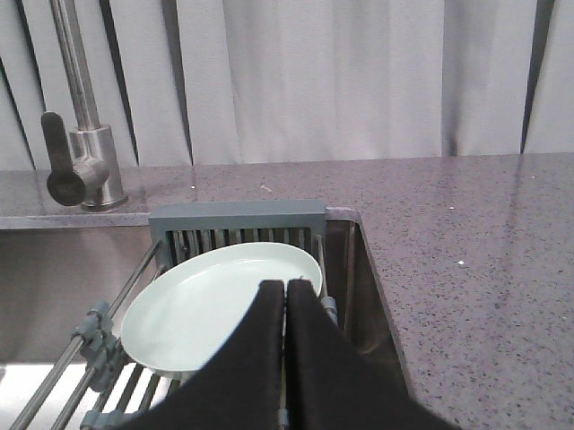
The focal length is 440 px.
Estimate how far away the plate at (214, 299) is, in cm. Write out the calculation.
True span: about 18.2 cm
Endpoints: (129, 354), (296, 248)
Apparent span = sqrt((296 - 129)^2 + (354 - 248)^2) = 198 px
Depth = focal length * true span / apparent span = 440 * 18.2 / 198 = 40.4 cm
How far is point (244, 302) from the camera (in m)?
0.419
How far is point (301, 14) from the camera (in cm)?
57.6
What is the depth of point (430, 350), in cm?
27.9
